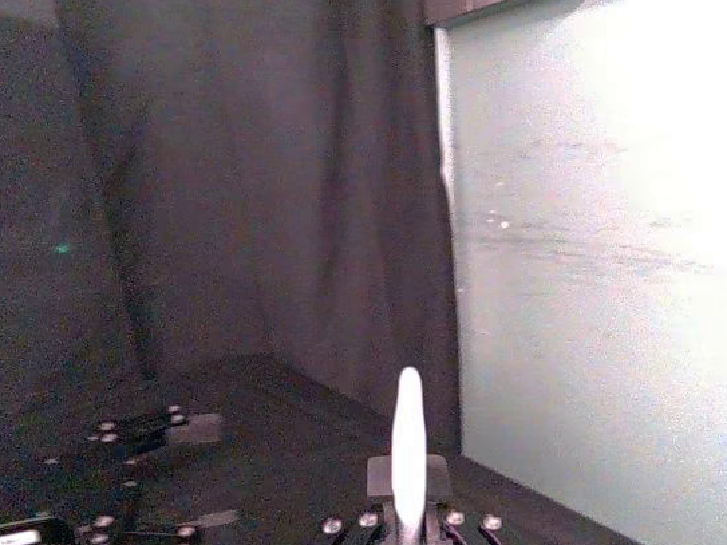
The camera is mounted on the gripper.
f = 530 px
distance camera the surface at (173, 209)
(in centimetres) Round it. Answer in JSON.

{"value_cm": 73}

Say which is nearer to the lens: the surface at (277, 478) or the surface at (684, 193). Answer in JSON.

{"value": "surface at (277, 478)"}

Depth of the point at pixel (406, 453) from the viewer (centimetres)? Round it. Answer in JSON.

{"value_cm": 14}

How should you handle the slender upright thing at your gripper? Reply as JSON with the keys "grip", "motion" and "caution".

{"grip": "firm but gentle", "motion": "slow and steady", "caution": "keep it clear of the panel on the right and the other gripper on the left"}

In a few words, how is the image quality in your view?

Grainy, dim on the left, overexposed at upper right.

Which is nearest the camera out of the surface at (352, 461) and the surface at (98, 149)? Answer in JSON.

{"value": "surface at (352, 461)"}

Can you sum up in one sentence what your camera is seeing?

A slim white object stands upright at my gripper, with dark curtains behind it, a pale scuffed panel on the right, and another dark mechanical gripper at the lower left.

